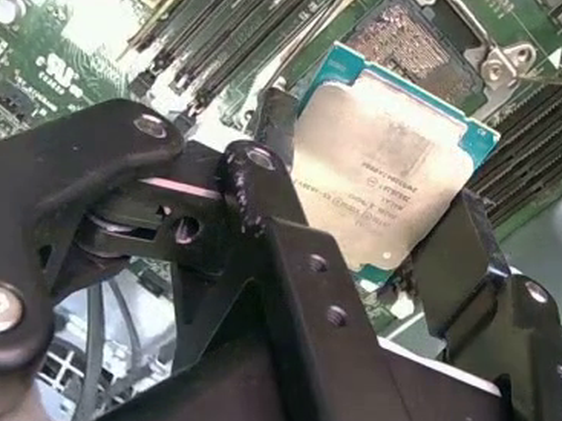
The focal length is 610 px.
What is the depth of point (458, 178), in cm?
14.2
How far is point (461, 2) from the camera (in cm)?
22.1
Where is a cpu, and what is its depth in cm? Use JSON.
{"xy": [377, 179], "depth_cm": 14.1}
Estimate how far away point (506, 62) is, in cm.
23.4
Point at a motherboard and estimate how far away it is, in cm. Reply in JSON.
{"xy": [100, 6], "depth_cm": 22.6}
